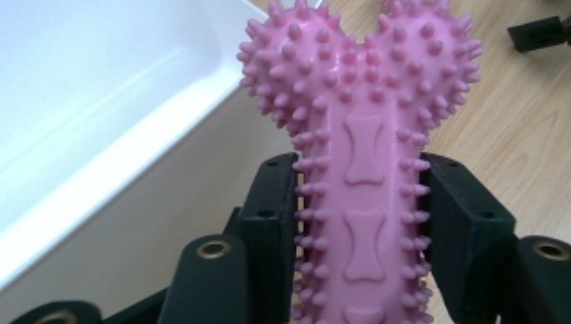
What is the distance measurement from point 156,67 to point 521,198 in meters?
0.296

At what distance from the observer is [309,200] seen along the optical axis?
75 mm

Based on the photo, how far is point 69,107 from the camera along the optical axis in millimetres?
306

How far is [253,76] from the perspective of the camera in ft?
0.263

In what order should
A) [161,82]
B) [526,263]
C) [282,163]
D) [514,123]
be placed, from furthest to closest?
[161,82] > [514,123] > [282,163] > [526,263]

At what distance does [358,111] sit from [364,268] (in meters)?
0.029

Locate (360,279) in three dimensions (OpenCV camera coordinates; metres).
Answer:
(0.013, 0.021, 0.069)

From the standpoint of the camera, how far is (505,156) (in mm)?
279

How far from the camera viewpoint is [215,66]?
1.070 feet

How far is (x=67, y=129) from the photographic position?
1.008ft

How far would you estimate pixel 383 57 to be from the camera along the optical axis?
0.241ft

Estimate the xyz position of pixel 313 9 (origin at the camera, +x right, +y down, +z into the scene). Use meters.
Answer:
(0.006, -0.030, 0.077)

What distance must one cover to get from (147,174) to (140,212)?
0.022 metres

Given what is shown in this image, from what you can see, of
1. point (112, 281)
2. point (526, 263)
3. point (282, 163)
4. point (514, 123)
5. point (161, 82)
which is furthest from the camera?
point (161, 82)

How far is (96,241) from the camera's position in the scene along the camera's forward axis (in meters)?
0.141

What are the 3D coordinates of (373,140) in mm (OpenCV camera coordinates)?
(16, -4, 71)

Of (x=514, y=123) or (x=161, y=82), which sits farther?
(x=161, y=82)

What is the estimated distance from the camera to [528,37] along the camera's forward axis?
0.969 ft

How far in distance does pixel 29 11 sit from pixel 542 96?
0.365 metres

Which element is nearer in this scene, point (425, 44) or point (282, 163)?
point (425, 44)

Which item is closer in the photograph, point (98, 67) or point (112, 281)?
point (112, 281)

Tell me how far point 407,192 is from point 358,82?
2.3cm

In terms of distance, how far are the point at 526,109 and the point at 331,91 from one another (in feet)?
0.939
